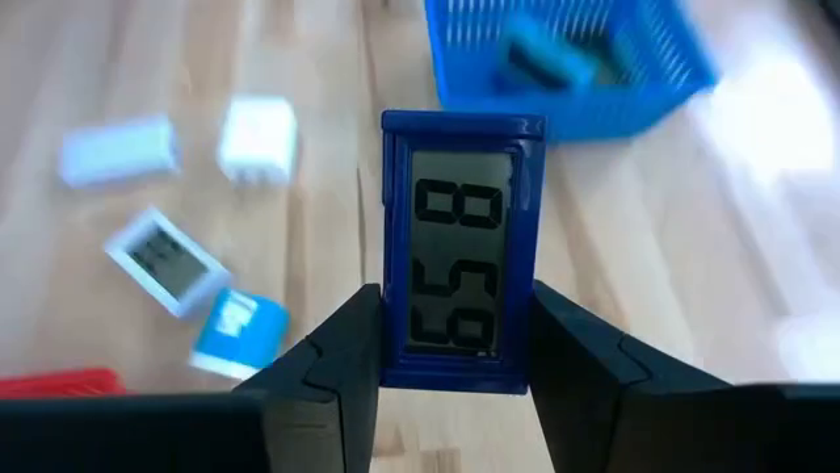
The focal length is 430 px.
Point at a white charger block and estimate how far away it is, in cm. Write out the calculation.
Location: (257, 146)
Edges: (255, 183), (260, 98)
Size in pixels = sqrt((260 - 255)^2 + (183 - 98)^2) = 85 px
True size ≈ 5.3 cm
Distance = focal length * true size / size in pixels = 430 * 5.3 / 85 = 26.8 cm
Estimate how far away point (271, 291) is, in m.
0.246
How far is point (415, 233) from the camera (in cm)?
8.6
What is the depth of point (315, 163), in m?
0.281
